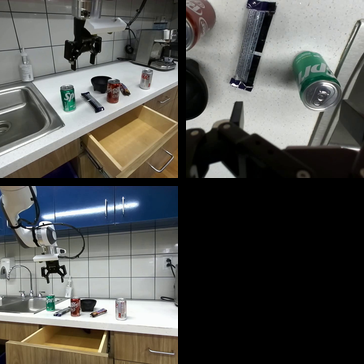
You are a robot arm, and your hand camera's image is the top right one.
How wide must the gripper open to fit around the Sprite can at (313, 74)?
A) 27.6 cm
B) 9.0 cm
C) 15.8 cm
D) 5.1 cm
D)
